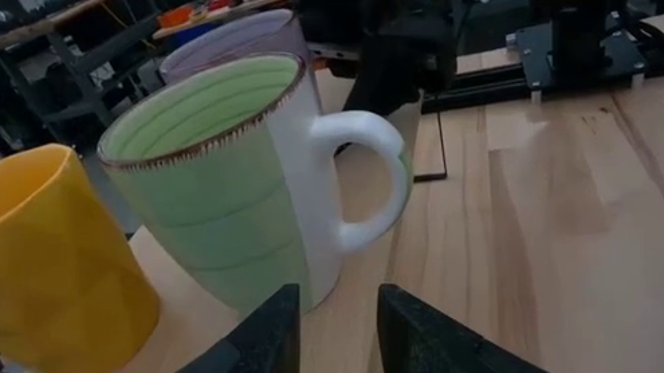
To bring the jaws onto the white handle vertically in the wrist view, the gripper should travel 3.7 cm up.
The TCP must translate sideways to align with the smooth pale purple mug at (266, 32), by 4.0 cm left.
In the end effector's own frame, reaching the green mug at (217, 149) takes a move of 3.8 cm left, 3.3 cm up and 4.2 cm forward.
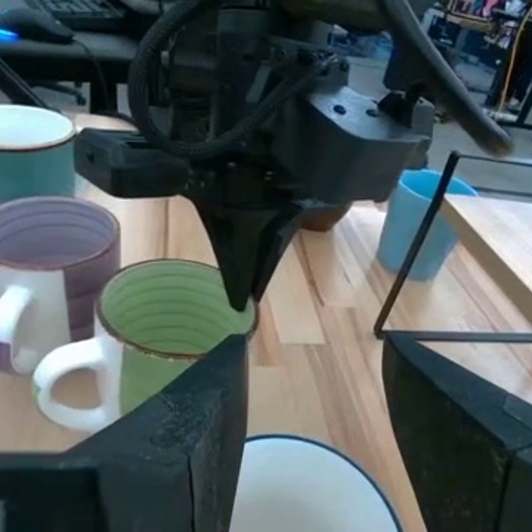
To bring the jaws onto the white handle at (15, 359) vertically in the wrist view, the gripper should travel 9.1 cm down.
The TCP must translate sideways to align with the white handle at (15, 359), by 16.2 cm left.
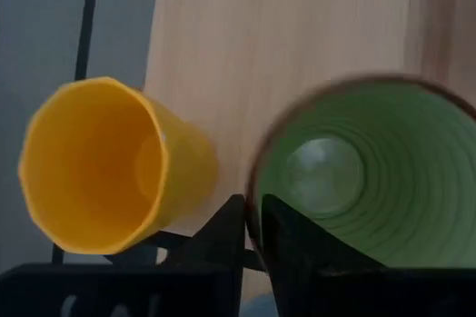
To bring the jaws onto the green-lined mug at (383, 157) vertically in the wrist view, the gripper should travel 1.1 cm up.
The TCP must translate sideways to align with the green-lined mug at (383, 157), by 5.8 cm right.
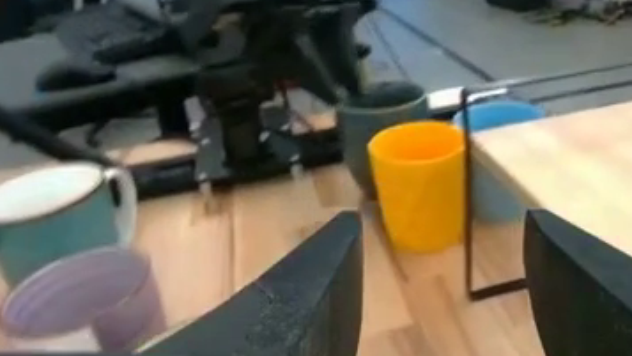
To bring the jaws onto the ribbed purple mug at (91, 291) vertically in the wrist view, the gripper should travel 18.0 cm down.
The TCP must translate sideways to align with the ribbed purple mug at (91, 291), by 21.7 cm left.
